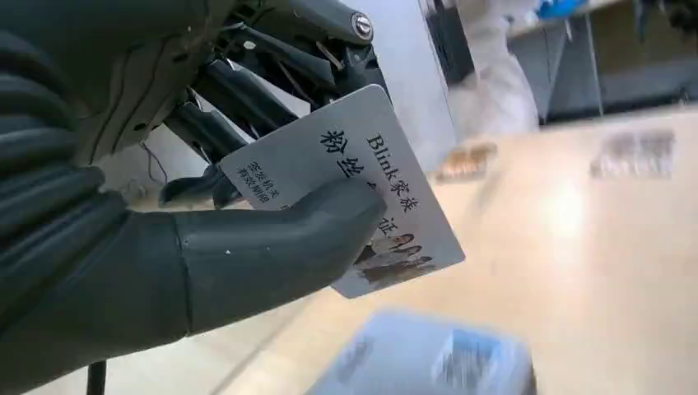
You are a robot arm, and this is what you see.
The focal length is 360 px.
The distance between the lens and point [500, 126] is seventy-two centimetres.
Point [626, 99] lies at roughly two hundred twenty-one centimetres from the camera.
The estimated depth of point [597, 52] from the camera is two hundred fifteen centimetres.
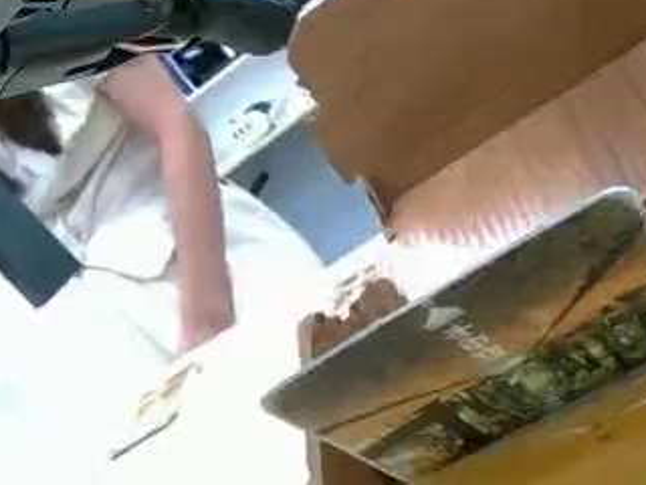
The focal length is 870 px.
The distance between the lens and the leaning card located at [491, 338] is eleven centimetres.
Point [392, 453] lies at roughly thirteen centimetres from the camera.
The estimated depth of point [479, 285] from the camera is ten centimetres.
